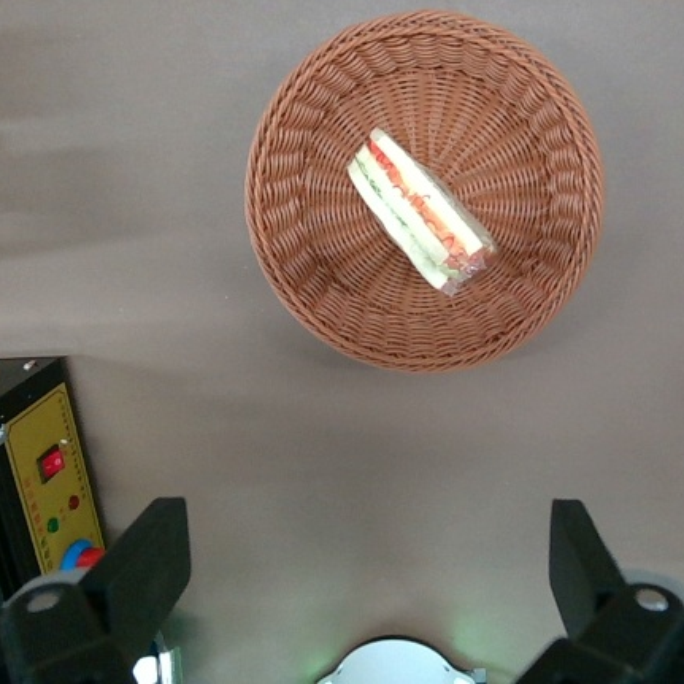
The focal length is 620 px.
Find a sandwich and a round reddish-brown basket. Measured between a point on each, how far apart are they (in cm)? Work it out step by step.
Sandwich: pixel (419, 211), depth ≈ 46.4 cm
Round reddish-brown basket: pixel (275, 224), depth ≈ 52.4 cm
Difference across the image ≈ 12.3 cm
Depth difference = 52.4 - 46.4 = 6.0 cm
Total distance = √(difference across the image² + depth difference²) = √(12.3² + 6.0²) = 13.7 cm
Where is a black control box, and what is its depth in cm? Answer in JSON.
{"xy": [3, 462], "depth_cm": 50.2}
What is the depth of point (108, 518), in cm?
66.4
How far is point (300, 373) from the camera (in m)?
0.609
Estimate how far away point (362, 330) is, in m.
0.553
